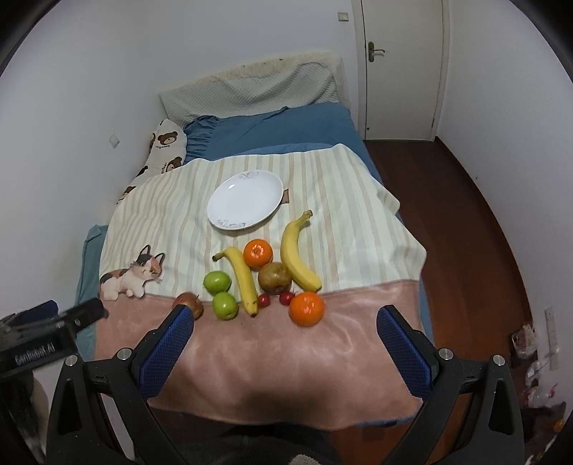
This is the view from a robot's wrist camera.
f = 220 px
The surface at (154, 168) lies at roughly 125 centimeters from the camera.
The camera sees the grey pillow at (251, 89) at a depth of 141 centimeters.
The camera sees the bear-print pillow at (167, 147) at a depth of 130 centimeters.
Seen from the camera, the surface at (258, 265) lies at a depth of 45 centimeters.
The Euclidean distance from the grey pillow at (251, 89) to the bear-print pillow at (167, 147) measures 77 centimeters.
